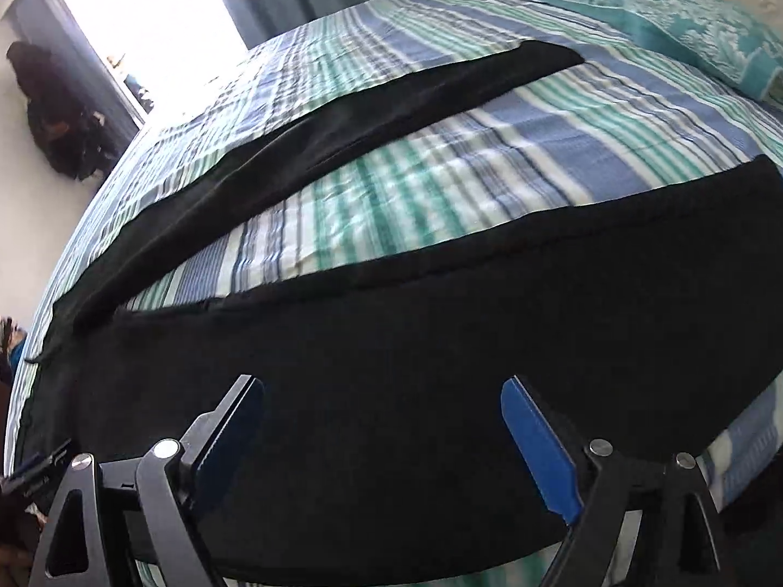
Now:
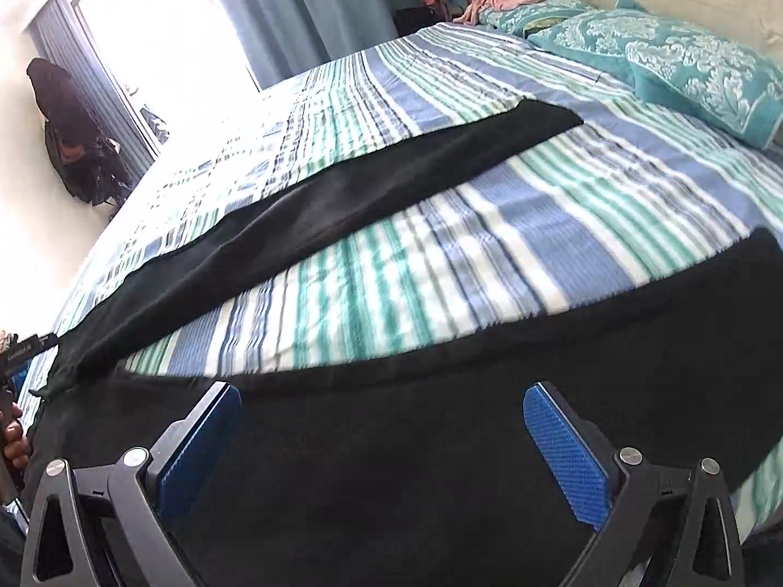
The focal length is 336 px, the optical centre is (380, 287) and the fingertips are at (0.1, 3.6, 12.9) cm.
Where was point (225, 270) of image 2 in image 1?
[230, 202]
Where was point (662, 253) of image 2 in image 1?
[672, 166]
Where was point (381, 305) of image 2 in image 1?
[408, 208]
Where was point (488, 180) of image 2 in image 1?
[497, 105]
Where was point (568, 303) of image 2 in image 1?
[592, 199]
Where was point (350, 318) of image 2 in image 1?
[376, 222]
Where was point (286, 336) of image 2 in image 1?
[306, 245]
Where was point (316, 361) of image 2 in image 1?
[343, 263]
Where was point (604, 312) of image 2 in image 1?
[624, 210]
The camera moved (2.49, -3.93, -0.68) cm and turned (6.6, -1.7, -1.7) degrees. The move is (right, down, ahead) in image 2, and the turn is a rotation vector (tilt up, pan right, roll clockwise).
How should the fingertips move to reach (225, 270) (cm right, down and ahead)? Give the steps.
Match in image 1: (230, 202)
Lens distortion: too large to triangulate
Estimated depth ≈ 31.4 cm
Right of the camera ≈ -15.7 cm
Down from the camera ≈ -1.7 cm
Offset = (right, down, depth) - fingertips = (-15.7, -1.7, 31.4) - (0.1, 3.6, 12.9) = (-15.8, -5.3, 18.5) cm
Would the fingertips close on that exact spot? no
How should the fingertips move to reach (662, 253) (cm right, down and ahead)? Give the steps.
Match in image 1: (672, 166)
Lens distortion: too large to triangulate
Estimated depth ≈ 17.3 cm
Right of the camera ≈ 19.9 cm
Down from the camera ≈ -2.5 cm
Offset = (right, down, depth) - fingertips = (19.9, -2.5, 17.3) - (0.1, 3.6, 12.9) = (19.8, -6.1, 4.4) cm
Would the fingertips close on that exact spot? no
